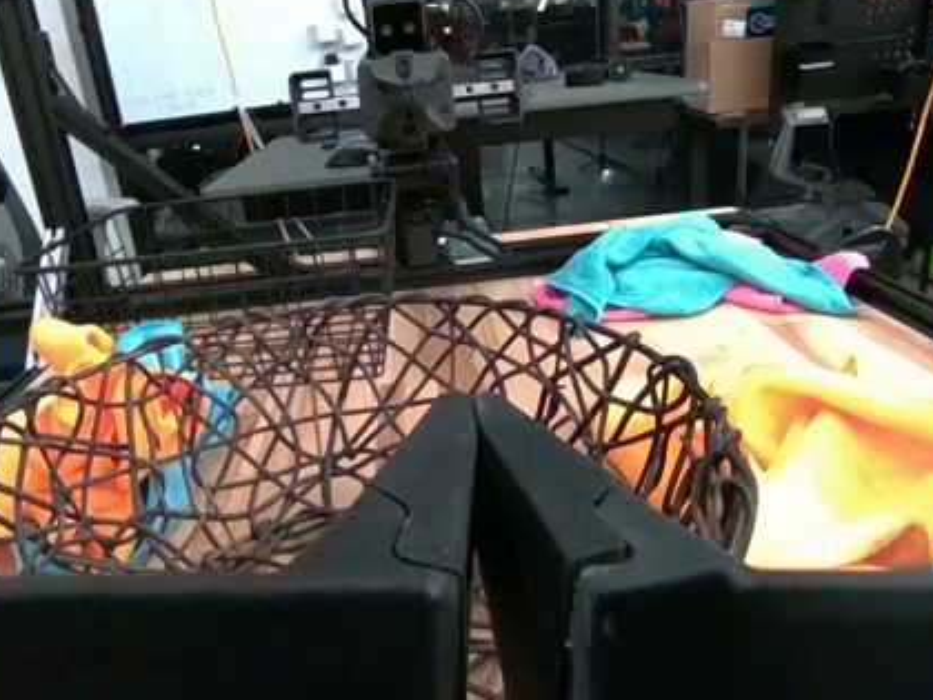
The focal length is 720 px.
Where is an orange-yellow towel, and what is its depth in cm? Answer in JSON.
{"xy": [880, 463], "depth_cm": 34.0}
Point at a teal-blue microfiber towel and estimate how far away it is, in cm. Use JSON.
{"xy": [665, 267], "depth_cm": 65.6}
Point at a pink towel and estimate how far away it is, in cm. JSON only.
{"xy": [754, 298], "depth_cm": 63.4}
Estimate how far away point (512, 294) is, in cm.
73.6
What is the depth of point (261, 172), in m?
1.33
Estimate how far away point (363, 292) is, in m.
0.76
